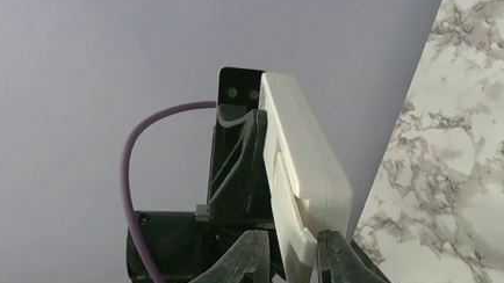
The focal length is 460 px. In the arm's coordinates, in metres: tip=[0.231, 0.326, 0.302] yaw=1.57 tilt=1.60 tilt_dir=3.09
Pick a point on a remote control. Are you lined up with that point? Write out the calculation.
Remote control: at (307, 172)
Going straight down, the gripper lands at: (303, 245)
Offset right in the image ≈ 0.012 m
Offset up in the image ≈ 0.022 m
Image right, in the arm's axes = (cos(yaw), sin(yaw)) = (cos(1.57), sin(1.57)) = (0.001, 1.000)
Image up, in the arm's axes = (-sin(yaw), cos(yaw)) = (-1.000, 0.001)
Move = offset right × image right + offset up × image up = 0.012 × (0.001, 1.000) + 0.022 × (-1.000, 0.001) = (-0.022, 0.012) m
Goal = tip + move = (0.231, 0.326) + (-0.022, 0.012) = (0.209, 0.338) m
Length of the move = √((-0.022)² + 0.012²) = 0.025 m
Lined up (within 0.02 m)? 0.025 ≥ 0.02, so no
